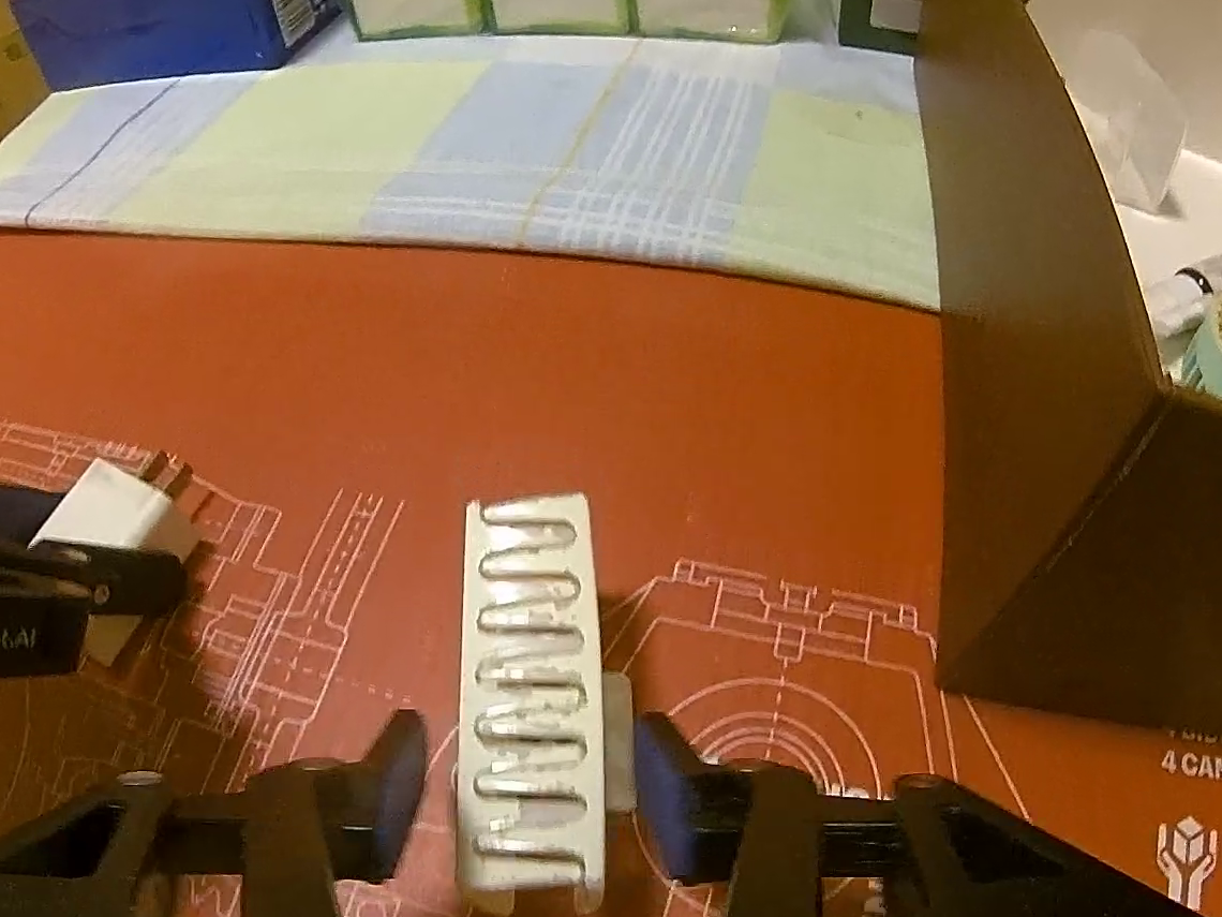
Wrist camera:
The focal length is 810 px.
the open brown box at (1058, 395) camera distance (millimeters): 127
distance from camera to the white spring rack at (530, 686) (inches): 5
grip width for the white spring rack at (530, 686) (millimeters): 24
